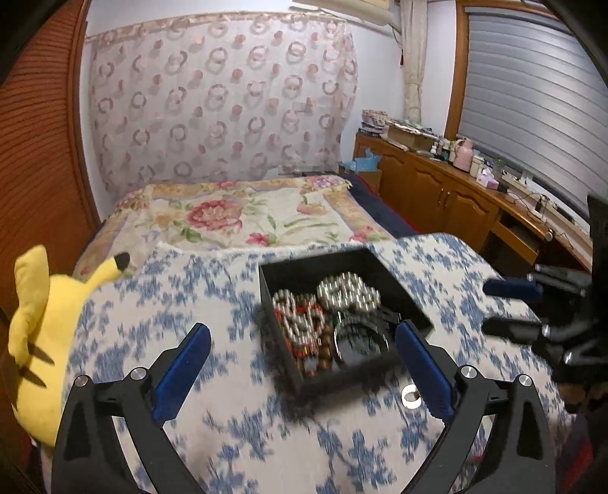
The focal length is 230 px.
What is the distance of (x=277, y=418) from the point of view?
16.3cm

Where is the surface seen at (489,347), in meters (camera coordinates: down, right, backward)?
(0.116, 0.244, -0.219)

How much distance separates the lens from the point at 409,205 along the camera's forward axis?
62.88 inches

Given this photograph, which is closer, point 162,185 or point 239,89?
point 162,185

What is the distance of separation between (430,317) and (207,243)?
2.466 feet

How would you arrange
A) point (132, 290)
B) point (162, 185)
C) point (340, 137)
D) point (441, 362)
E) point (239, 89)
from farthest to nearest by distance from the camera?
1. point (340, 137)
2. point (239, 89)
3. point (162, 185)
4. point (132, 290)
5. point (441, 362)

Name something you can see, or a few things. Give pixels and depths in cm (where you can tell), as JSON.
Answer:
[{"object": "dark round bangle", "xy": [359, 340]}, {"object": "open black box", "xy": [289, 274], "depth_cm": 24.7}, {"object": "small silver ring", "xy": [410, 395]}, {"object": "yellow plush toy", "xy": [38, 342]}, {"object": "wooden cabinet", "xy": [437, 182], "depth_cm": 131.5}, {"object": "floral blanket", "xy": [236, 217], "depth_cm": 97.0}]

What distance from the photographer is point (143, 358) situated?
0.599 feet

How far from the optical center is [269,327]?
23.7 centimetres

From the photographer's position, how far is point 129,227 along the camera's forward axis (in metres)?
0.782

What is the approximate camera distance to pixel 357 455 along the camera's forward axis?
137 millimetres

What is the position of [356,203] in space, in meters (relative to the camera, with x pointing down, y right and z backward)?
(-0.290, 0.272, -1.174)

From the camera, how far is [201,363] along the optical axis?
97mm

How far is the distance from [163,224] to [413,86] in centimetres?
218.5

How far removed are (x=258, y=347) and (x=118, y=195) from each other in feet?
7.080

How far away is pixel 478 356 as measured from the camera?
0.209 metres

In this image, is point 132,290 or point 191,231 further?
point 191,231

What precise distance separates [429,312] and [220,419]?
0.267m
